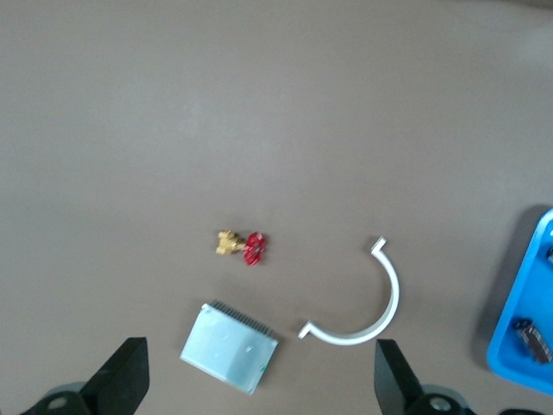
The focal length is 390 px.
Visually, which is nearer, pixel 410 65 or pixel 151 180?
pixel 410 65

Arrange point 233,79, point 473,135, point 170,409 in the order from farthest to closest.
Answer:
point 170,409 > point 233,79 > point 473,135

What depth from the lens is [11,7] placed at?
666 millimetres

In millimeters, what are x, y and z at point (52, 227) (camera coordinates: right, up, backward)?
(-391, -35, -677)

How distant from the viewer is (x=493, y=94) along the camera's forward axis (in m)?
0.551

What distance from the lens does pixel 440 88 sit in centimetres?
56.2

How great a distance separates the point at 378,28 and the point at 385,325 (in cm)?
44.4

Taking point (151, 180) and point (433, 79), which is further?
point (151, 180)

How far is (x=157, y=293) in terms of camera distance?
0.653 metres

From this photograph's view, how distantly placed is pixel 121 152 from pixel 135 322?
0.290 metres

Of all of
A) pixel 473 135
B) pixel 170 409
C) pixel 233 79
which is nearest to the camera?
pixel 473 135

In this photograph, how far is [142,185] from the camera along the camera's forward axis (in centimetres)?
64.6

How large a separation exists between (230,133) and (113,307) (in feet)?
1.179

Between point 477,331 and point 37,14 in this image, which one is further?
point 37,14

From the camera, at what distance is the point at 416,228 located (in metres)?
0.578

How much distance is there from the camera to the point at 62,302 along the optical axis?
2.237 feet

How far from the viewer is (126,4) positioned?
0.634 meters

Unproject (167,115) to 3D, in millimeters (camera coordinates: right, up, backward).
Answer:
(-177, 149, -633)

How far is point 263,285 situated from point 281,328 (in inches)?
3.05

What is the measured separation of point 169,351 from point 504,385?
1.762 ft

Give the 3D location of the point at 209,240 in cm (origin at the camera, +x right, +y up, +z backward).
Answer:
(-11.0, -5.4, -63.3)

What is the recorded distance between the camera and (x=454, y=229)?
0.570 meters

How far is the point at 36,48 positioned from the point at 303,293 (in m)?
0.609
